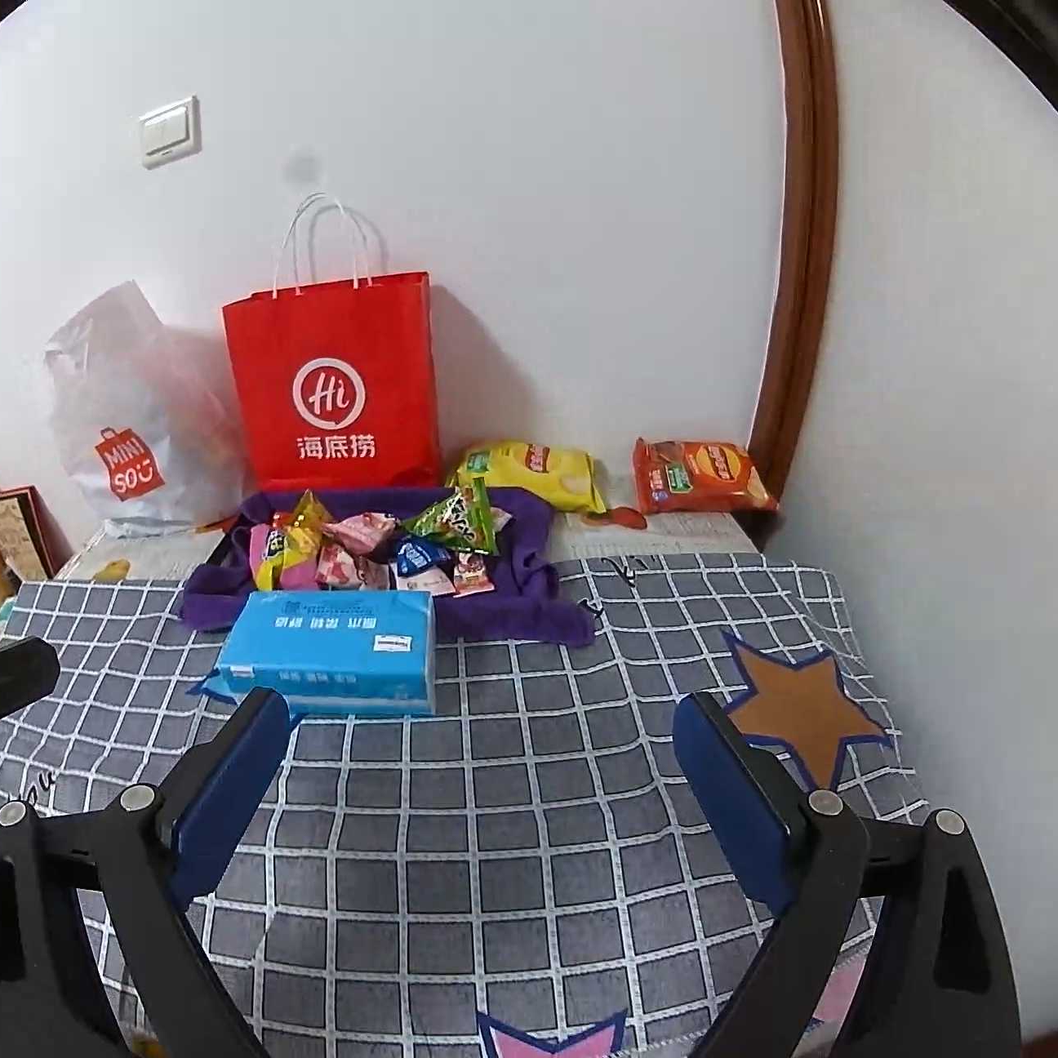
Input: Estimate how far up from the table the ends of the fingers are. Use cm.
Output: 20.0
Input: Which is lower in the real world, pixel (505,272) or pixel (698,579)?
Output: pixel (698,579)
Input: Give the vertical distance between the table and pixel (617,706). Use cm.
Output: 0.0
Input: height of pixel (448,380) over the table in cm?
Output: 12.8
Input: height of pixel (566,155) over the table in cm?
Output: 42.2
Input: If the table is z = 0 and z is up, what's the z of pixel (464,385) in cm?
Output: 12.1
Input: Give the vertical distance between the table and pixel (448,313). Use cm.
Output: 21.6
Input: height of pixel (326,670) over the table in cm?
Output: 5.0
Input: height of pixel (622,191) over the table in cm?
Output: 38.3
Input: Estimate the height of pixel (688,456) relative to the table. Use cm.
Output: 4.7
